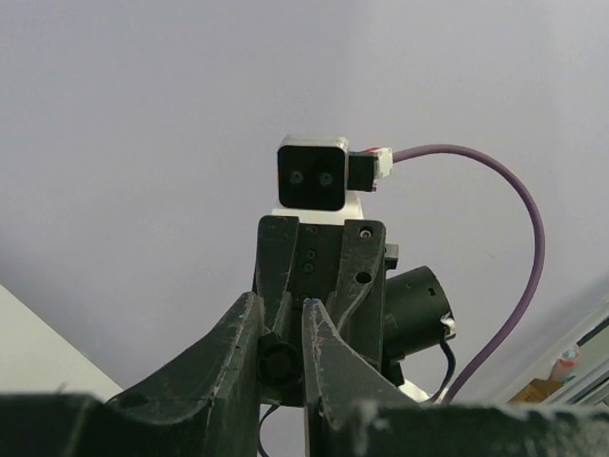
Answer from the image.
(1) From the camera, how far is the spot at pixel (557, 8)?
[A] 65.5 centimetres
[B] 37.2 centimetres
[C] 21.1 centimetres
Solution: [A]
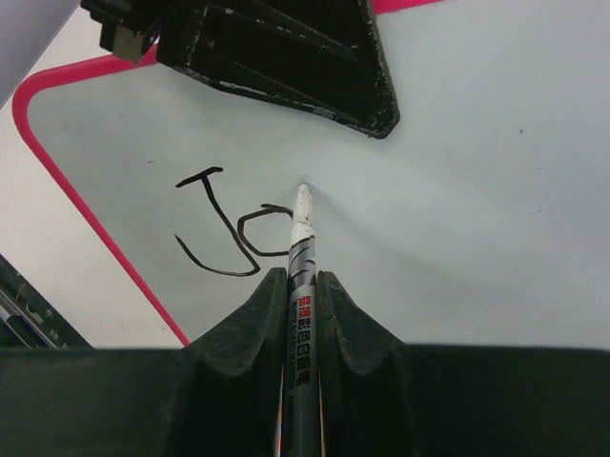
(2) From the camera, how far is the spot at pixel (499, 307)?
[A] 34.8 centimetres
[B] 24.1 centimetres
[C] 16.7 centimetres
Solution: [B]
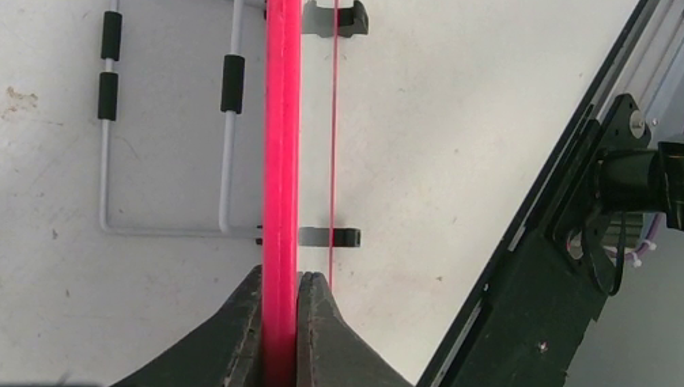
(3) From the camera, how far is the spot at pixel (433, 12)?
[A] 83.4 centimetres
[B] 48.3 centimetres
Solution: [B]
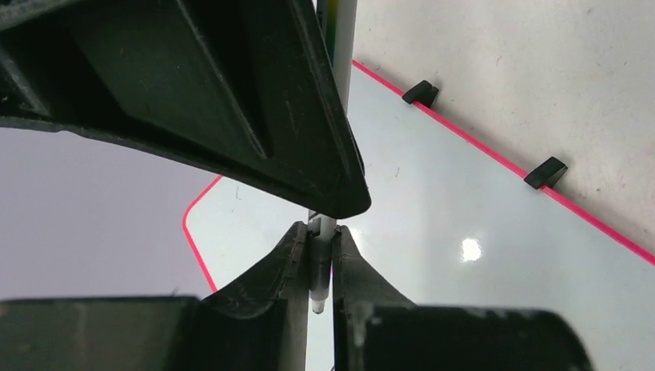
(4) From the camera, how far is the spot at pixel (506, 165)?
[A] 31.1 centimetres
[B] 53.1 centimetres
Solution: [A]
